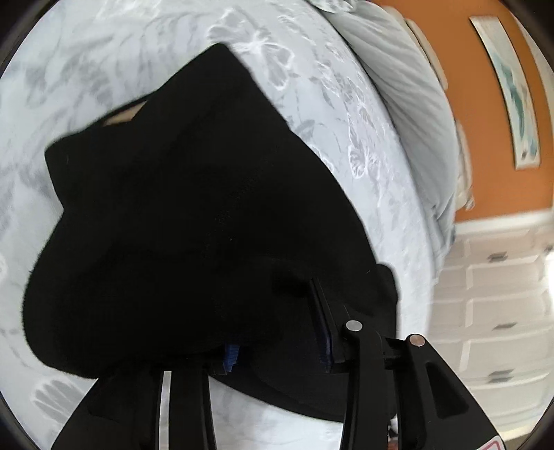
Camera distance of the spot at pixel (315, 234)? roughly 6.8 inches
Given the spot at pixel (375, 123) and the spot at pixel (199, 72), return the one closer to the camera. the spot at pixel (199, 72)
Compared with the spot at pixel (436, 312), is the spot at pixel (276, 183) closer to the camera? yep
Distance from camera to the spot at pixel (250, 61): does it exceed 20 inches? nope
